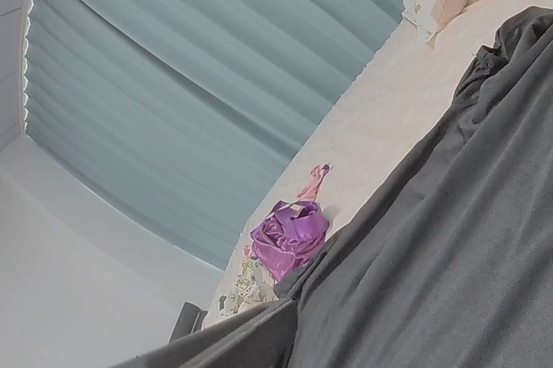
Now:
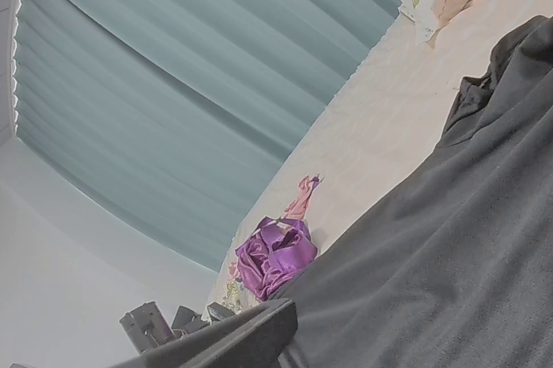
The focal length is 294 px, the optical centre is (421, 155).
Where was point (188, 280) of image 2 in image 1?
[194, 277]
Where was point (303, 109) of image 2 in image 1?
[311, 108]
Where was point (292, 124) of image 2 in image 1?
[300, 123]
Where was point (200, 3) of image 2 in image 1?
[212, 7]
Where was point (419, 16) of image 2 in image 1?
[421, 20]
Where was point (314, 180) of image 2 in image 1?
[325, 168]
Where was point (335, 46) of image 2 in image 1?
[342, 49]
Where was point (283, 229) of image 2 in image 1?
[297, 209]
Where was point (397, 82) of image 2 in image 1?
[401, 79]
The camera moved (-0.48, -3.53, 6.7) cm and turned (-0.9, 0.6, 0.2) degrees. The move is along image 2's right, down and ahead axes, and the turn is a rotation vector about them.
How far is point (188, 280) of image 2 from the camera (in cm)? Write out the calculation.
In image 1: (194, 277)
Lens distortion: too large to triangulate
Estimated depth ~ 215.3 cm
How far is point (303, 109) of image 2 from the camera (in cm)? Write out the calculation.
In image 1: (311, 108)
Lens distortion: small
Corrected for the turn = (311, 108) rotated by (0.9, -0.6, -0.2) degrees = (307, 103)
Disparity in y = 103 - 109 = -6 px, too small to triangulate
Estimated depth ~ 163.9 cm
